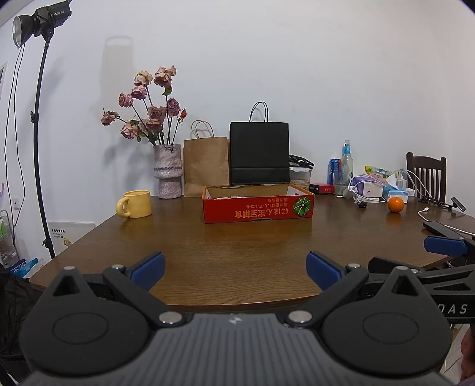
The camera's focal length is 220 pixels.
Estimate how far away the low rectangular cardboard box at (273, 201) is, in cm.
63.8
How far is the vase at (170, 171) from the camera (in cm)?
97.4
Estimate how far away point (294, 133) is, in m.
1.02
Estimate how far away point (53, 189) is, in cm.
101.7
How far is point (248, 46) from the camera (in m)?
0.92
